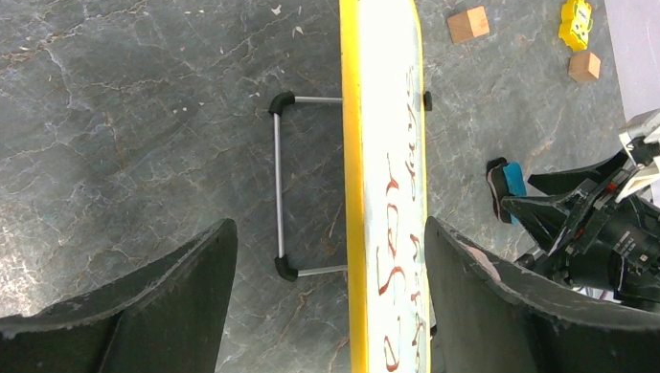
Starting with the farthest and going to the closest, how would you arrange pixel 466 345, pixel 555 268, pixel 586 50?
pixel 586 50, pixel 555 268, pixel 466 345

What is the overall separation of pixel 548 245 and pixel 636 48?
46.7cm

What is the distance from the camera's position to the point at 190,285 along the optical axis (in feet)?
0.329

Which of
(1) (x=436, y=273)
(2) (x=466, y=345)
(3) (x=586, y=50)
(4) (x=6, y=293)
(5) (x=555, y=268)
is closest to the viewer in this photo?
(2) (x=466, y=345)

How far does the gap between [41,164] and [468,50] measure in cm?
43.4

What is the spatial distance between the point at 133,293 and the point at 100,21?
0.262m

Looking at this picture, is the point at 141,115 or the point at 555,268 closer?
the point at 141,115

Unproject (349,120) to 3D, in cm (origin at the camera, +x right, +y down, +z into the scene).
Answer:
(0.7, -2.4, 14.7)

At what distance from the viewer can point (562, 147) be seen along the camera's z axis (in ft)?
1.936

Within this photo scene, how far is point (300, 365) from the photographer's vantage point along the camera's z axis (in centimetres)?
36.4

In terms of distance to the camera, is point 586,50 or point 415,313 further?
point 586,50

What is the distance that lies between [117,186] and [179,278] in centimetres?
22.3

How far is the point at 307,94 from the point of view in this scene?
0.364 m

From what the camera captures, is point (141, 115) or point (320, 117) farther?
point (320, 117)

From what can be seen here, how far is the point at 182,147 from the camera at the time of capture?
0.307 meters

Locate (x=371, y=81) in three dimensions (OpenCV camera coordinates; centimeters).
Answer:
(1.6, -4.1, 16.0)

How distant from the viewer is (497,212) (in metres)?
0.507

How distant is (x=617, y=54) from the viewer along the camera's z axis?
698 millimetres

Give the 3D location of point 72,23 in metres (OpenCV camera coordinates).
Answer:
(-0.170, -0.108, 0.269)

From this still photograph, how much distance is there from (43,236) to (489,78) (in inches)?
18.69

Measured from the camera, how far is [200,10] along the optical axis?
0.313 m

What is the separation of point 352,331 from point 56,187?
0.732 feet

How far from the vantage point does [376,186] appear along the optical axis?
169 mm
